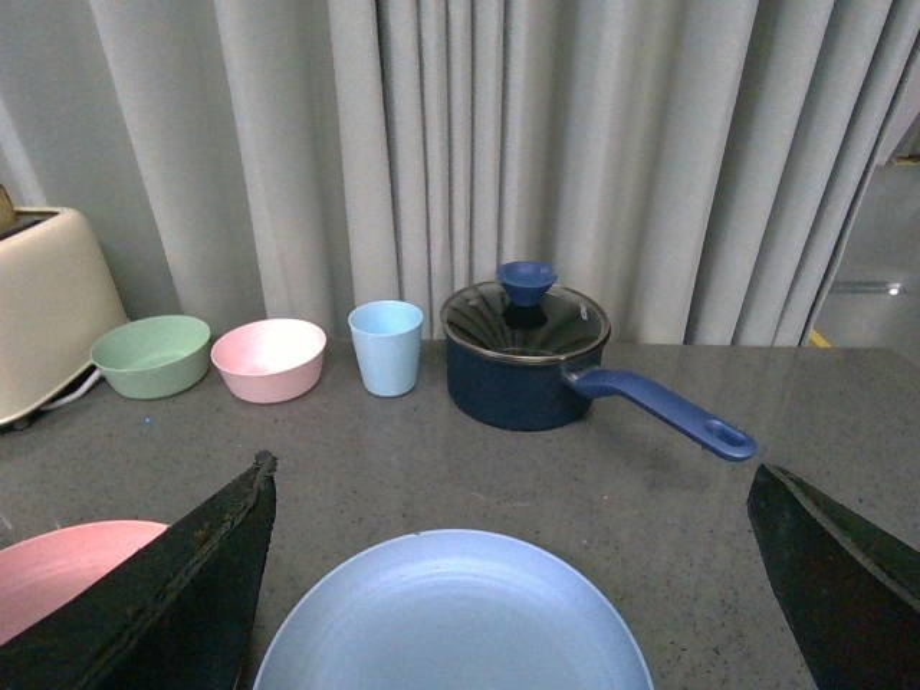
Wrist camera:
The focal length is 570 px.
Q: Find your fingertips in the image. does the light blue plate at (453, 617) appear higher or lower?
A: Lower
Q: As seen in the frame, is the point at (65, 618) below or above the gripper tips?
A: Below
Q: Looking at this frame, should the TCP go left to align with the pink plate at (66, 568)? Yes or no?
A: Yes
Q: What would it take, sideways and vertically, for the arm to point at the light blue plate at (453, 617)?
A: Left by 0.013 meters, down by 0.270 meters
